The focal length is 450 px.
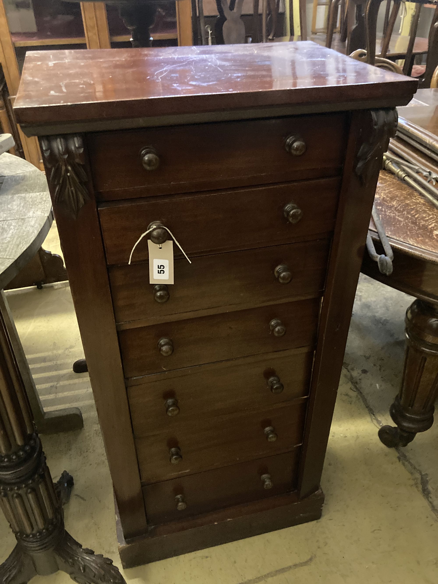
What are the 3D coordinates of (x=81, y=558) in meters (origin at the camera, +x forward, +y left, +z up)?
(1.10, 0.33, -0.65)

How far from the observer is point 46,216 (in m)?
0.99

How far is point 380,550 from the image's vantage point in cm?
120

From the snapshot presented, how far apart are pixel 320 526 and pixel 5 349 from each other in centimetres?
95

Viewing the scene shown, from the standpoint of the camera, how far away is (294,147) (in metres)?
0.68

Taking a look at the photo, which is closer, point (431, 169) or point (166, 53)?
point (166, 53)

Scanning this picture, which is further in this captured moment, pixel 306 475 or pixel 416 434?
pixel 416 434

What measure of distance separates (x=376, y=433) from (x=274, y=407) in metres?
0.65

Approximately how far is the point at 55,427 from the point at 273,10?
2.56 meters

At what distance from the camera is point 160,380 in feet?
2.98

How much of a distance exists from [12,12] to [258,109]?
2.42 metres

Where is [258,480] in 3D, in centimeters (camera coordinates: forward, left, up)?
(117, -10, -49)

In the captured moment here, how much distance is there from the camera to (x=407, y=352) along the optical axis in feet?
4.06

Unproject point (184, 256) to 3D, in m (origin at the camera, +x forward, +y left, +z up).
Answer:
(0.77, 0.06, 0.06)

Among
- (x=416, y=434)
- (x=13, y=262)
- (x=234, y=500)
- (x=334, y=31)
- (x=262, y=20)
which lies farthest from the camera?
(x=334, y=31)

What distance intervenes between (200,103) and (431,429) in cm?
138

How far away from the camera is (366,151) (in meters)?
0.71

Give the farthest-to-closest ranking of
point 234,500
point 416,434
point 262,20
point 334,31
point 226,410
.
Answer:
1. point 334,31
2. point 262,20
3. point 416,434
4. point 234,500
5. point 226,410

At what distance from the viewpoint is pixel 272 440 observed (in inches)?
41.6

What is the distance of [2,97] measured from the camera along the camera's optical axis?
2.50 metres

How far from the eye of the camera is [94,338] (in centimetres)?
80

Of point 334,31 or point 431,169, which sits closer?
point 431,169

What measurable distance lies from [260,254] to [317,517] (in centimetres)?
86
